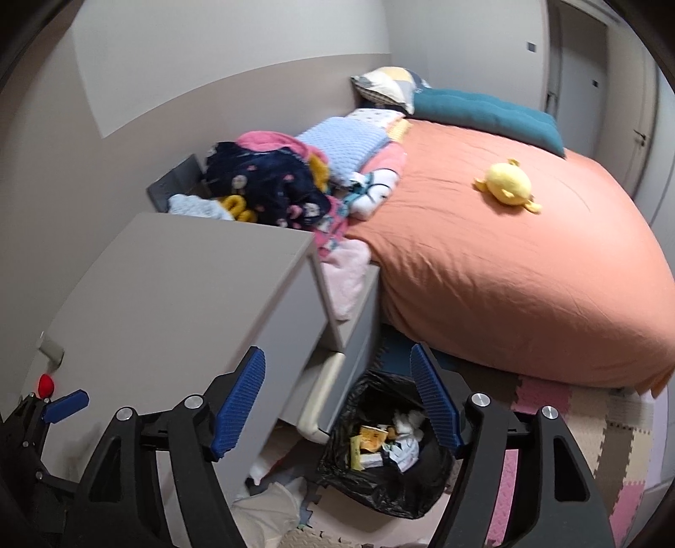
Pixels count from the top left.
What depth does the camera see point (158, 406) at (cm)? About 19.1 cm
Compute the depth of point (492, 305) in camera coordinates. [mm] About 620 mm
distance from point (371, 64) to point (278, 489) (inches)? About 97.9 in
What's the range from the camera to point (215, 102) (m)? About 0.565 m
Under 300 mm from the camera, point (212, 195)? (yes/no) No
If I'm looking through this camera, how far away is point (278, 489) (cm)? About 59.8 cm
